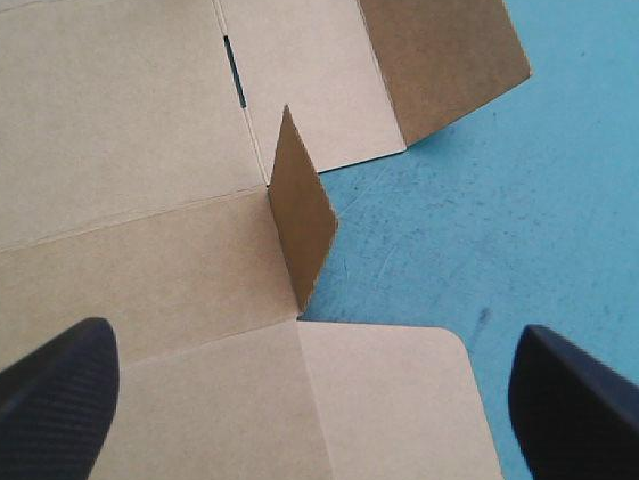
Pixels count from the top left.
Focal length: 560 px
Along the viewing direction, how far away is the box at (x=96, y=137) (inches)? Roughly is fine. About 15 inches
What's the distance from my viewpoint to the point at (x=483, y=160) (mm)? About 403 millimetres
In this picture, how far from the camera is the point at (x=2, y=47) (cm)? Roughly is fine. About 40 centimetres
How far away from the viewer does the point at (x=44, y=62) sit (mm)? About 402 millimetres
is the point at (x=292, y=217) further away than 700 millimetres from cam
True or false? False
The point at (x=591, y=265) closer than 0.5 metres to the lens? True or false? True
